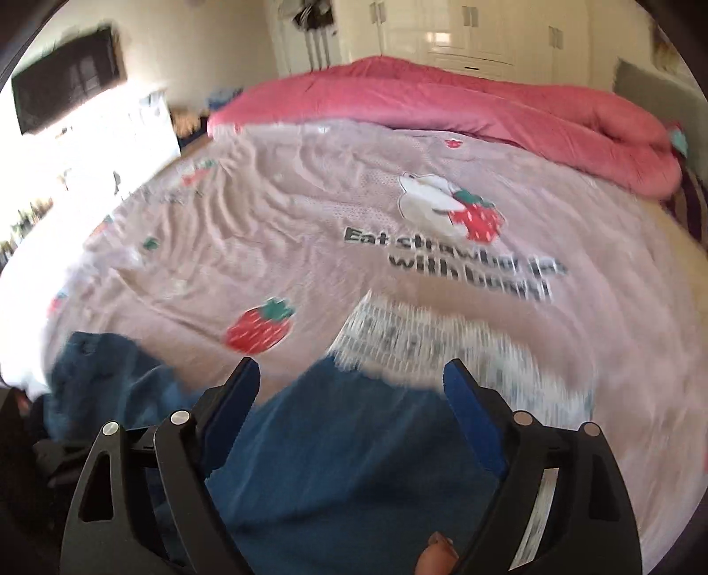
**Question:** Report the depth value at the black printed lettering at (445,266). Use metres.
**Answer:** 0.262 m

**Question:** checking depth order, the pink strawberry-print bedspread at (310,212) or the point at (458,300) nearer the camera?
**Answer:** The point at (458,300)

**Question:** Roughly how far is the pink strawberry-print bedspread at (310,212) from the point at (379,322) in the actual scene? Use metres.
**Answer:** 0.193 m

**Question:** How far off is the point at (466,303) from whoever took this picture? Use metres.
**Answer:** 0.230 m

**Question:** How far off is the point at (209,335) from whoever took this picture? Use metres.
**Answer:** 0.239 m

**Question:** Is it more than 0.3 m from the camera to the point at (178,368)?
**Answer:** No

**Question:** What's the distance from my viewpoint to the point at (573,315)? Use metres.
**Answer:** 0.195 m

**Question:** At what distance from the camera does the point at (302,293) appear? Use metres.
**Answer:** 0.262 m

